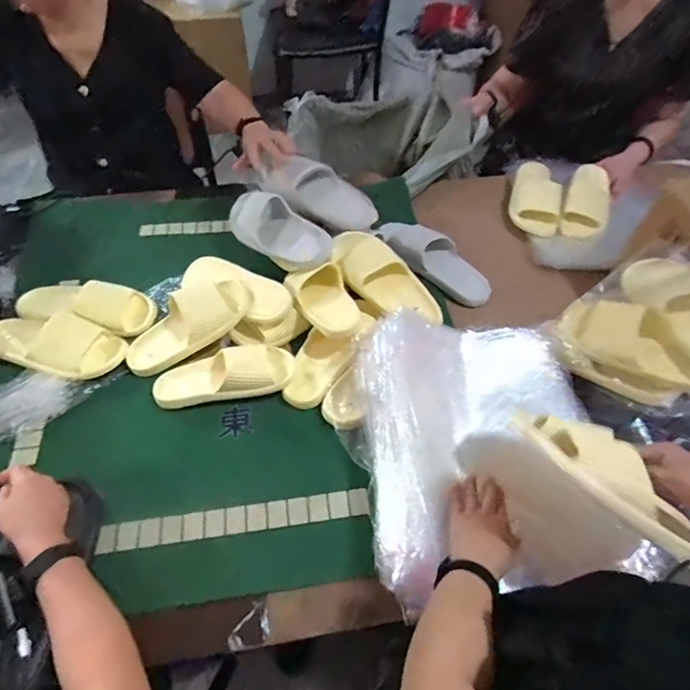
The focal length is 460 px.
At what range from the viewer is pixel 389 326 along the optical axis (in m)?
0.703

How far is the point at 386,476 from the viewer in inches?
25.67

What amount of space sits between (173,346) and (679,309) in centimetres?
81.3

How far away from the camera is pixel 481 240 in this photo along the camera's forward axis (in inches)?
43.36

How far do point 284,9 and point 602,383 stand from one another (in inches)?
76.68

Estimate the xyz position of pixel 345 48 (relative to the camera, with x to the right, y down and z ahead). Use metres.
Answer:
(0.002, -1.231, 1.924)

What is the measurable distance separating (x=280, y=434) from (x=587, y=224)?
76.6 centimetres

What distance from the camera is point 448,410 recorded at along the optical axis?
0.696 m

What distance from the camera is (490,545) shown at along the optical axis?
1.869 feet

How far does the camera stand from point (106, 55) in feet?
3.456

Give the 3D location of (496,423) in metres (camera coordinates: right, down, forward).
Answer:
(0.228, 0.119, 0.699)

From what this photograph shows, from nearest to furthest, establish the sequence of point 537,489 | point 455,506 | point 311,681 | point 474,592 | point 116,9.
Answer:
point 474,592 < point 455,506 < point 537,489 < point 116,9 < point 311,681

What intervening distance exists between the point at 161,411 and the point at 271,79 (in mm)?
1933

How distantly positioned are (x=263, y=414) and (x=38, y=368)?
382 mm

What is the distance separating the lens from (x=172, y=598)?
63.4cm

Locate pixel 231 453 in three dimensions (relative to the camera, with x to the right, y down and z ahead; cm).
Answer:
(-18.1, 17.3, 74.2)

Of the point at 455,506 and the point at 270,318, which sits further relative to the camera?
the point at 270,318

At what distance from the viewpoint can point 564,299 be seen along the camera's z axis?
1042 mm

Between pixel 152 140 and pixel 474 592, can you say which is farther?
pixel 152 140

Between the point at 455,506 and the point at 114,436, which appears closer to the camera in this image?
the point at 455,506

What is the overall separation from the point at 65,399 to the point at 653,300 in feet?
3.112

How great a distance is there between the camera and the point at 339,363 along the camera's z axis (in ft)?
2.559

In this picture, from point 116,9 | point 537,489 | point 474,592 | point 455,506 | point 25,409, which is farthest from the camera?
point 116,9
